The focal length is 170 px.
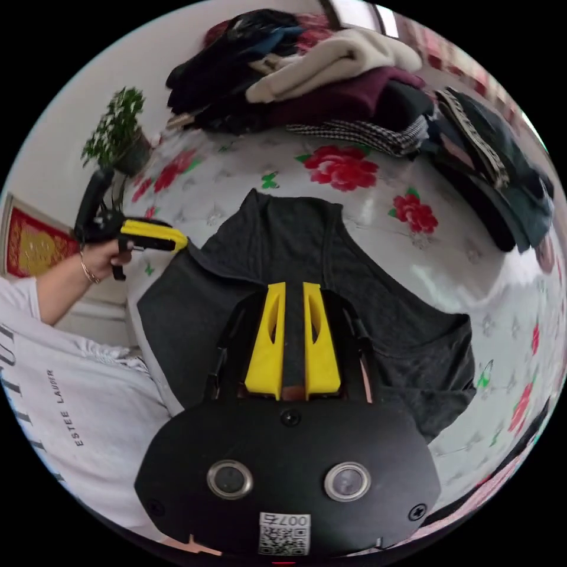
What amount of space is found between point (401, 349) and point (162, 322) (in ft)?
1.22

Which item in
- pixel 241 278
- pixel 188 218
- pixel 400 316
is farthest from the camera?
pixel 188 218

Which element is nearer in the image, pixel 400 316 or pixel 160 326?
pixel 400 316

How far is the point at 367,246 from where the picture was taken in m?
0.20

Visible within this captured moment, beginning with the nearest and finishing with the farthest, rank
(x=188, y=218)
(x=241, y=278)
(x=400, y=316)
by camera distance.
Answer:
(x=400, y=316), (x=241, y=278), (x=188, y=218)

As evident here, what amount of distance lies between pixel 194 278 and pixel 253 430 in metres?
0.26

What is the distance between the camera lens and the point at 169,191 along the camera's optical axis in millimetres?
359

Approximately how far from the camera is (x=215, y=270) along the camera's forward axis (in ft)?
0.79

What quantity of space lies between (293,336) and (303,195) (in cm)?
21.6

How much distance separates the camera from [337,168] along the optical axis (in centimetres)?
24.2

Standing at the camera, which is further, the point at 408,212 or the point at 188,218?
the point at 188,218

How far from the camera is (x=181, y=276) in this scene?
0.26 meters

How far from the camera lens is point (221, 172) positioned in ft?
1.03

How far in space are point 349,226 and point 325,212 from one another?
0.04 metres

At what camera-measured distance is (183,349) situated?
0.23 metres

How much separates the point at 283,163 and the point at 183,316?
0.34 m

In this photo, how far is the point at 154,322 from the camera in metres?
0.25

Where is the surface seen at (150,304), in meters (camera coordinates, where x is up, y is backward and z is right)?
(-0.030, -0.258, -0.260)

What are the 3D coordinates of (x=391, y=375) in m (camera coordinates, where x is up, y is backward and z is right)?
(-0.102, -0.156, 0.126)

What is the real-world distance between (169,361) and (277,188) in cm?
34.7

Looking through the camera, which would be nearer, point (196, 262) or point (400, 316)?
point (400, 316)

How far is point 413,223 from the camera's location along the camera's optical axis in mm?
192

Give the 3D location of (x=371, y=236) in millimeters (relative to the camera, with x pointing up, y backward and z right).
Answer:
(73, -205, 120)
